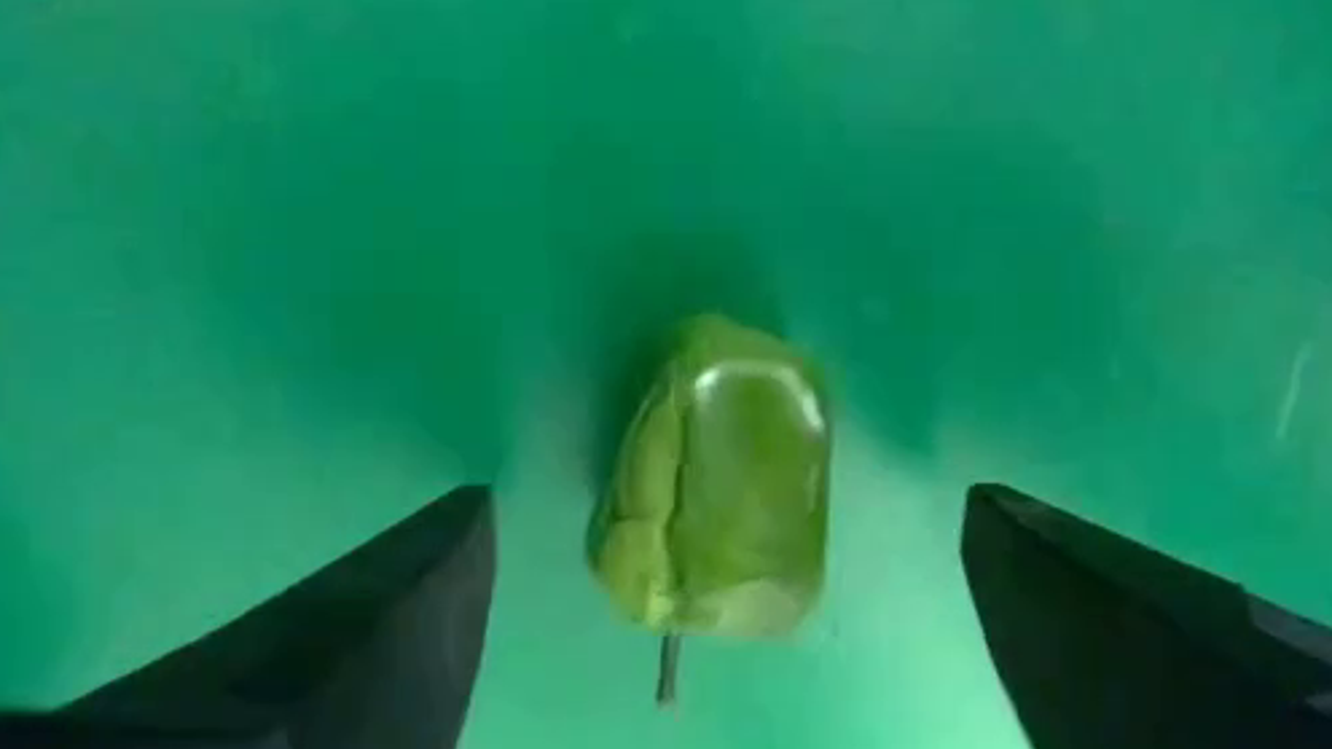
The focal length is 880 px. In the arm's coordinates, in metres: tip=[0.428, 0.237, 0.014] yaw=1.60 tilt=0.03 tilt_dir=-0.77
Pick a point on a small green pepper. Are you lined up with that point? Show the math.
Small green pepper: at (715, 503)
Going straight down, the gripper lands at: (757, 537)
Error right in the picture: about -0.005 m
Error up in the picture: about 0.010 m
Picture right, in the arm's axes = (cos(yaw), sin(yaw)) = (cos(1.60), sin(1.60)) = (-0.029, 1.000)
Picture up, in the arm's axes = (-sin(yaw), cos(yaw)) = (-1.000, -0.029)
Move = error right * picture right + error up * picture up = -0.005 * (-0.029, 1.000) + 0.010 * (-1.000, -0.029) = (-0.010, -0.005) m
Goal = tip + move = (0.428, 0.237) + (-0.010, -0.005) = (0.418, 0.232) m
Length of the move = sqrt((-0.010)^2 + (-0.005)^2) = 0.011 m
Lined up (within 0.02 m)? 0.011 < 0.02, so yes
